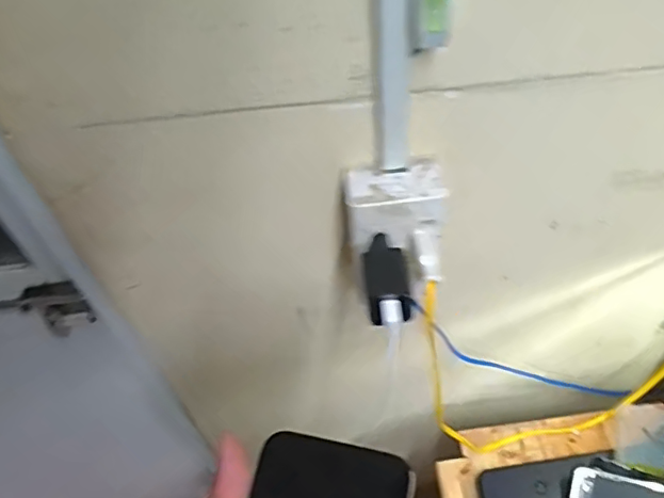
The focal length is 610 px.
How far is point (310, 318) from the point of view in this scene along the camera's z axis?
58.9 centimetres

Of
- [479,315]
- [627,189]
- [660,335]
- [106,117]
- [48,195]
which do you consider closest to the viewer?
[106,117]

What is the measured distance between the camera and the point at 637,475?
632 millimetres

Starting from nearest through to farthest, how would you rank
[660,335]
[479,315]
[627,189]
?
[627,189] < [479,315] < [660,335]

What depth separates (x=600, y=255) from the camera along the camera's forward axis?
1.796 feet

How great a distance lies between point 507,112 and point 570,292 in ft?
0.826

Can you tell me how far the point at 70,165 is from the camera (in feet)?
1.363

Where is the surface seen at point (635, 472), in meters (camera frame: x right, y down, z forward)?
(0.336, 0.248, 0.634)

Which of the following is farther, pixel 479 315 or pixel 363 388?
pixel 363 388

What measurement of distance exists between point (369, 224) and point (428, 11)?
0.152m

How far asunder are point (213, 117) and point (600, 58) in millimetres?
253

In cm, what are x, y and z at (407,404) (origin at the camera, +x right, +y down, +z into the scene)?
(9.5, 19.6, 74.9)

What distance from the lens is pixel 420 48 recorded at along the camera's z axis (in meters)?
0.353

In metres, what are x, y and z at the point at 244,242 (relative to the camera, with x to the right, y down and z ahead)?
(-0.070, -0.005, 0.501)

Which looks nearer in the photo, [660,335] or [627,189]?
[627,189]

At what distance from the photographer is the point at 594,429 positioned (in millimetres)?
703

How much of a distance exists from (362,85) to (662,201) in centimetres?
28.4

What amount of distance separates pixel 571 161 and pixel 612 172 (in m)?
0.036

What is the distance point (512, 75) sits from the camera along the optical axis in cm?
39.6

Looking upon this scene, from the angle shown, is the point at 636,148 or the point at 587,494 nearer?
the point at 636,148

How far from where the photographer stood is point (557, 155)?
0.464 meters

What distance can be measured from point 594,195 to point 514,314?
0.171 meters

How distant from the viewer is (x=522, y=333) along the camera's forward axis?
25.70 inches
